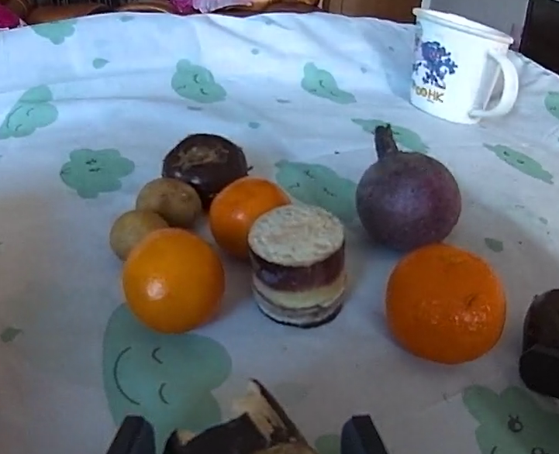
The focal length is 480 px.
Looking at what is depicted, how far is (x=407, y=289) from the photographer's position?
16.0 cm

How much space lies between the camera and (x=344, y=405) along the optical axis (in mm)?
145

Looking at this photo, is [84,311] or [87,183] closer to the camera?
[84,311]

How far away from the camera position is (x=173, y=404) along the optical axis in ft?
0.450

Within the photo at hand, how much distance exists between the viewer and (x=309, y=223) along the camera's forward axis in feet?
0.565

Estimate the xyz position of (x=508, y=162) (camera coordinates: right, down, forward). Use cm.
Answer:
(18.7, -5.9, 35.6)

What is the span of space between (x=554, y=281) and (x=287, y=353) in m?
0.157

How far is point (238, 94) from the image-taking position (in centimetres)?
39.7

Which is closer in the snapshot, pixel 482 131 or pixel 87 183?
pixel 87 183

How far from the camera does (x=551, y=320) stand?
0.534 feet

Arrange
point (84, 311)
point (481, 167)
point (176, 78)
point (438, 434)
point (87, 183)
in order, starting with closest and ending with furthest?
point (438, 434), point (84, 311), point (87, 183), point (481, 167), point (176, 78)

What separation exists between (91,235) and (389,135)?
142 millimetres

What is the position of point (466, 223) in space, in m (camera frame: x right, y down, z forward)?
(0.105, -0.005, 0.254)

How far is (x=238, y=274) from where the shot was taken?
0.195 meters

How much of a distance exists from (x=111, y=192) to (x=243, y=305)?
0.108 meters

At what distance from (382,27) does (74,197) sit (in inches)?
16.10

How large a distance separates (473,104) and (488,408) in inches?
13.06

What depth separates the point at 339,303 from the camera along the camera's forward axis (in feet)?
0.581

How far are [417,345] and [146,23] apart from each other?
373 mm

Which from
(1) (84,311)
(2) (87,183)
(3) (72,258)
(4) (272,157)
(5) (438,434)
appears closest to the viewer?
(5) (438,434)

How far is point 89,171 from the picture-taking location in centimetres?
25.8

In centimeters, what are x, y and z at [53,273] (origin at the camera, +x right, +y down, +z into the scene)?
(-9.4, 1.7, 18.2)
